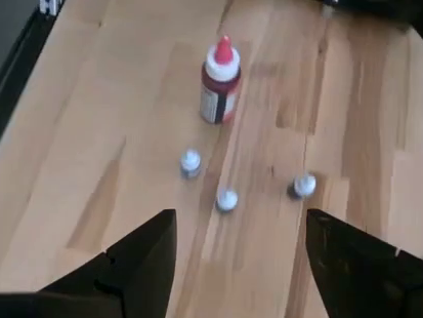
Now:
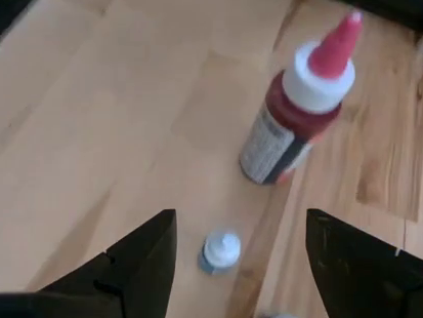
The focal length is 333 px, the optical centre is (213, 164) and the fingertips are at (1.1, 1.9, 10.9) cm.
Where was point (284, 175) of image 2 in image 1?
[225, 118]
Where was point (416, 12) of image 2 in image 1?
out of view
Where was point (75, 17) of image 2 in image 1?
[82, 31]
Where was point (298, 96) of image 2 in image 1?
[214, 75]
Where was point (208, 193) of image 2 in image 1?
[182, 134]
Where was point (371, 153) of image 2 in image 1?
[285, 94]
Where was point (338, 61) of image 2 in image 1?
[227, 54]
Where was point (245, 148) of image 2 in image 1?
[201, 103]
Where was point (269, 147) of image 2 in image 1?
[209, 102]
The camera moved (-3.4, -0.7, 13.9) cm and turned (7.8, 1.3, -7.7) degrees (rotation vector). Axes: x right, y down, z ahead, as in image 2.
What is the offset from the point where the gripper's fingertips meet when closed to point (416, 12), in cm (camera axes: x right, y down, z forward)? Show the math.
Same point in image 1: out of view, so can't triangulate
Depth ~ 27.2 cm
Right of the camera ~ 16.8 cm
Down from the camera ~ -12.5 cm
From the fingertips = (right, down, depth) - fingertips = (16.8, -12.5, 27.2) - (1.1, 1.9, 10.9) = (15.7, -14.4, 16.3) cm
Between the fingers? no
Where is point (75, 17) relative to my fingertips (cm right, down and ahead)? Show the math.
Same point in image 1: (82, 31)
Lens distortion: small
With the camera's turn undone = (82, 31) rotated by (-7.8, -1.3, 7.7) degrees = (95, 64)
Parallax in y = 64 - 17 = 47 px
Pixels from centre = 64 - 164 = -100 px
Depth = (focal length * move down - pixels from centre * move ahead) / parallax = (333 * (-0.7) - (-100) * 13.9) / 47 = (-233.1 - (-1390)) / 47 = 1156.9 / 47 = 24.6 cm
Right of the camera = (x - centre x) * depth / focal length = (75 - 213) * 24.6 / 333 = -10.2 cm
Down from the camera = (y - centre y) * depth / focal length = (17 - 164) * 24.6 / 333 = -10.9 cm
From the fingertips = (right, down, depth) - fingertips = (-10.2, -10.9, 24.6) - (1.1, 1.9, 10.9) = (-11.3, -12.8, 13.7) cm
Between the fingers? no
